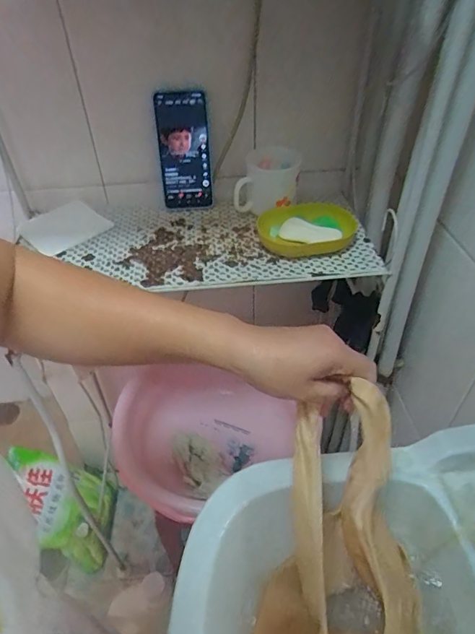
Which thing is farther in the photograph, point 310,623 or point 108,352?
point 310,623

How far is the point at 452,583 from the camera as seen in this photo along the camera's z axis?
0.429 metres

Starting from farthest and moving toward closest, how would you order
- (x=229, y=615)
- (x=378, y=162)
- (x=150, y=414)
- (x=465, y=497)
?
(x=150, y=414), (x=378, y=162), (x=465, y=497), (x=229, y=615)

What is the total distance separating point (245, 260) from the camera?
58.4 centimetres

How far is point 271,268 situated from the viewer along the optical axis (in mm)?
569

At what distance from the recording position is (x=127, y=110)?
61.7cm

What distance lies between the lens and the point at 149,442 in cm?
85.0

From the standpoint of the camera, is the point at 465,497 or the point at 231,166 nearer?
the point at 465,497

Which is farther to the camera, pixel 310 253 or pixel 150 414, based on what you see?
pixel 150 414

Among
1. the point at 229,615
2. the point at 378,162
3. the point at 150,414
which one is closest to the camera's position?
the point at 229,615

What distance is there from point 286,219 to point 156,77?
0.269 m

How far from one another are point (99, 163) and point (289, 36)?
1.101ft

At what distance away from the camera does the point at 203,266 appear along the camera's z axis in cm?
57.7

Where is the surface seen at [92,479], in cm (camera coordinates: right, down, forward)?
(-41.5, 46.3, 121.0)

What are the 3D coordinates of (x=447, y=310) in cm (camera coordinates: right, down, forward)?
(30.7, -1.0, 61.9)

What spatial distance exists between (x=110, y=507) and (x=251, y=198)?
998 mm

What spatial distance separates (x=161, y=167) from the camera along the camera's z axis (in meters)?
0.655

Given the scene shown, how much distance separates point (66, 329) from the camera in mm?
336

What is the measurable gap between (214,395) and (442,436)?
52.7 centimetres

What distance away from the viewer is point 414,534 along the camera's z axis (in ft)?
1.532

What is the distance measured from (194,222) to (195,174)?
0.076 meters

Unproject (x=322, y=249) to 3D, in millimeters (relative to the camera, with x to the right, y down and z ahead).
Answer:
(115, -92, 574)

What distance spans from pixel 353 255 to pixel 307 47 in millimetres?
261
